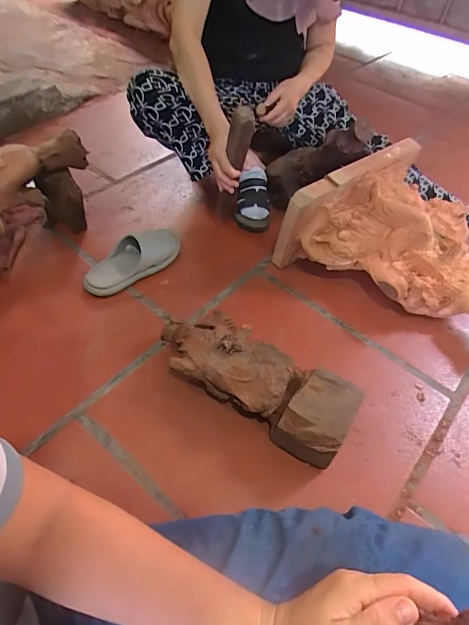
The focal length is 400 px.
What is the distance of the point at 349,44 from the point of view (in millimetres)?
1748

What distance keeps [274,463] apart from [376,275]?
46.9cm

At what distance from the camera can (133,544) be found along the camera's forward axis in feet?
1.067

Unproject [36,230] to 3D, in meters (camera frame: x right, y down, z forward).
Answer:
(-0.484, -0.200, 0.980)

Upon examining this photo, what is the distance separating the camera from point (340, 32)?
1691 mm

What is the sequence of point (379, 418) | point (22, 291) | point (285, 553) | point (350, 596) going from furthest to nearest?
point (22, 291) > point (379, 418) > point (285, 553) > point (350, 596)

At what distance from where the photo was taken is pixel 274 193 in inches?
43.50

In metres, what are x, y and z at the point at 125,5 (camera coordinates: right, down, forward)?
(-0.476, -1.338, 1.749)

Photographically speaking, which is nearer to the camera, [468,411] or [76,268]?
[468,411]

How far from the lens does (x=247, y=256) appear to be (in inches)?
38.67

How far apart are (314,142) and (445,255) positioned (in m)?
0.492

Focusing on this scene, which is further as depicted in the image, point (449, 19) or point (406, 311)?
point (449, 19)

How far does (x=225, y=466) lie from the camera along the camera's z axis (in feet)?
2.181

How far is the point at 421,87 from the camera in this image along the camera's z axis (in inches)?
68.11

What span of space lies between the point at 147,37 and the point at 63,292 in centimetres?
146.0

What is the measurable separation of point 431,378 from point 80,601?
0.736 meters

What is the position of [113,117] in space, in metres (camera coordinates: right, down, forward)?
(-0.390, -0.630, 1.294)

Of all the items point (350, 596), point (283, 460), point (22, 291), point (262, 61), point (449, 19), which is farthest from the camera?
point (449, 19)

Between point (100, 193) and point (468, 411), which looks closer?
point (468, 411)

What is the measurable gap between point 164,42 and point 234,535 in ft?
6.255

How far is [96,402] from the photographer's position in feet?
2.364

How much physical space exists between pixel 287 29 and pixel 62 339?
89.4cm

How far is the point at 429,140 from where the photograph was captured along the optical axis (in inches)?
54.73
